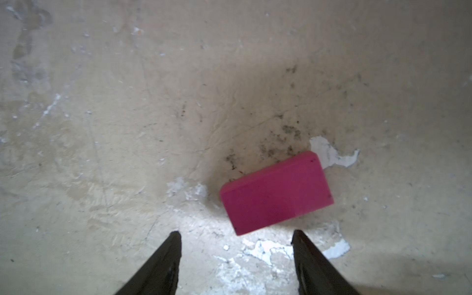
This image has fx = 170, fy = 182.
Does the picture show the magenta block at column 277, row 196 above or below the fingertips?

above

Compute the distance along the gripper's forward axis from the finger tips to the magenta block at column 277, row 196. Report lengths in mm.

about 12 mm

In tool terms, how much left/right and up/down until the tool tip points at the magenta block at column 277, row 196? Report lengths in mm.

25 mm right, 21 mm up

